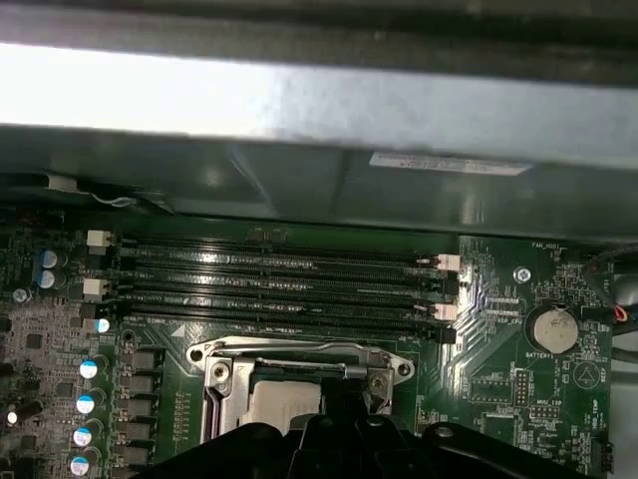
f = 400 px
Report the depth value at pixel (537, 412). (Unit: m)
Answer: Estimated at 0.179 meters.
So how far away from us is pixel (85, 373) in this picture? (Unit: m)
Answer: I'd say 0.169 meters.
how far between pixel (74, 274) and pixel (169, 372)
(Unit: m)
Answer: I'd say 0.063 meters.
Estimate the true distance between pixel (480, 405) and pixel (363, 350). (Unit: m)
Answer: The distance is about 0.060 meters.
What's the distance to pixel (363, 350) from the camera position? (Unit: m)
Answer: It's 0.176 meters away.
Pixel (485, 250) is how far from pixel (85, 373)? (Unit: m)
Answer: Close to 0.186 meters.
